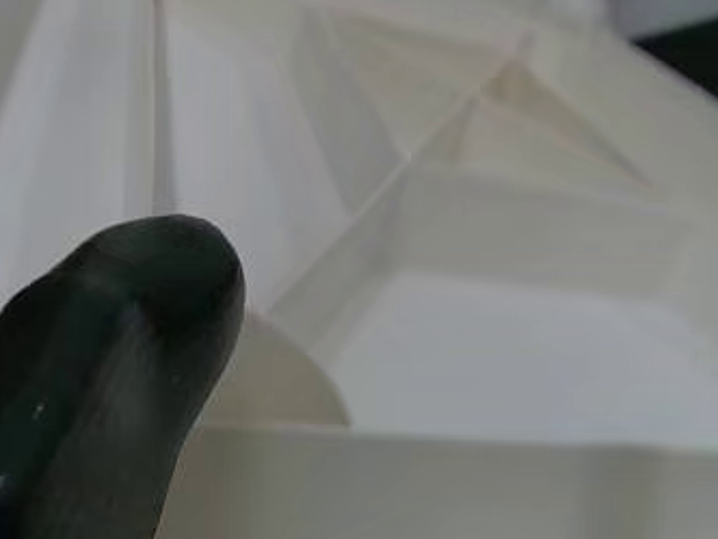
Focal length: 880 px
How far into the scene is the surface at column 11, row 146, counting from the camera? 22.1 cm.
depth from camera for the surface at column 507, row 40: 42.9 cm.
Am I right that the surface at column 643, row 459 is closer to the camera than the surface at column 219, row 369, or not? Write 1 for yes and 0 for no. 0
